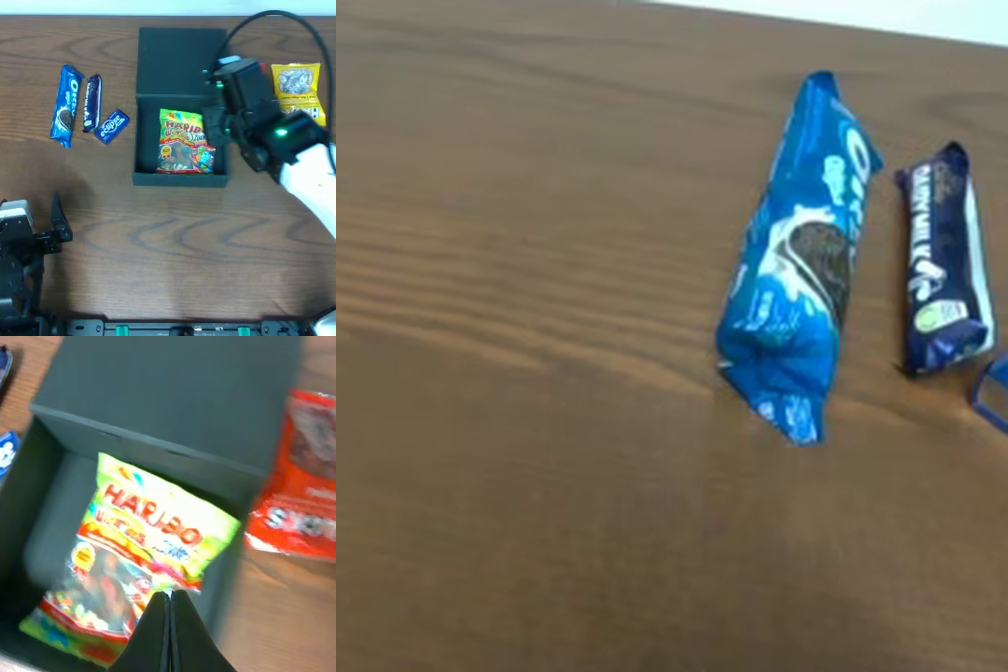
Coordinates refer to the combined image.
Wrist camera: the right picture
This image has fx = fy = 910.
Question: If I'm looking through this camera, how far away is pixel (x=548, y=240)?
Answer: 0.395 m

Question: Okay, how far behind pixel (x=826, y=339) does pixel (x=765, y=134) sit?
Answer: 0.164 m

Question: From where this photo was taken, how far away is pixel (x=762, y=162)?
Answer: 0.450 m

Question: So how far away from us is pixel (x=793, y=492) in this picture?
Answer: 0.300 m

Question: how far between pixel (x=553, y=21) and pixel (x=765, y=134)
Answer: 0.183 m

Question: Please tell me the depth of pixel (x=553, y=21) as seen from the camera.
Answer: 0.566 m

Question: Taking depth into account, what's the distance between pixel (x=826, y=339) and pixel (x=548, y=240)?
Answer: 0.145 m

